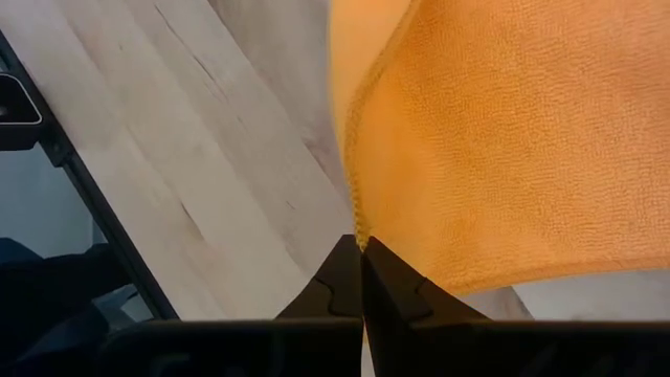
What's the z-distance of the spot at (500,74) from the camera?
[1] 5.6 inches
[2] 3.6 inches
[1] 5.6 inches
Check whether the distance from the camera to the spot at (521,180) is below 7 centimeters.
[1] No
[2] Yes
[1] No
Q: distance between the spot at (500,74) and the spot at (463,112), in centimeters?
2.1 centimeters.
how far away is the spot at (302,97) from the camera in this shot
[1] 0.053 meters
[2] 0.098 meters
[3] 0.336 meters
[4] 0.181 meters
[4] 0.181 meters
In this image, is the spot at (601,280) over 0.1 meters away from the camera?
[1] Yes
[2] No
[1] Yes
